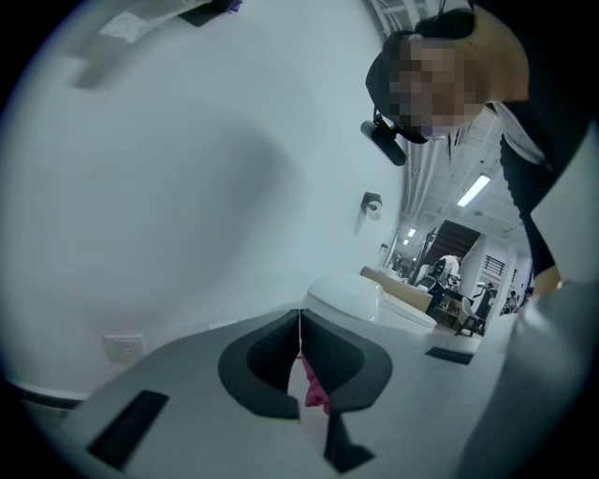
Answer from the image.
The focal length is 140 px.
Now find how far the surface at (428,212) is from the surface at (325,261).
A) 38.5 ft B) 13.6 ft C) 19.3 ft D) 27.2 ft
B) 13.6 ft
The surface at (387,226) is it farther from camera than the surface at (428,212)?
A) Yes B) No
B) No
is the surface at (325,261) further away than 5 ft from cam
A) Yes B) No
B) No
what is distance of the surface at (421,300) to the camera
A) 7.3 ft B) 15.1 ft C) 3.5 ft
C) 3.5 ft
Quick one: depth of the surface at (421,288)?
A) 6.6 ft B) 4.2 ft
B) 4.2 ft
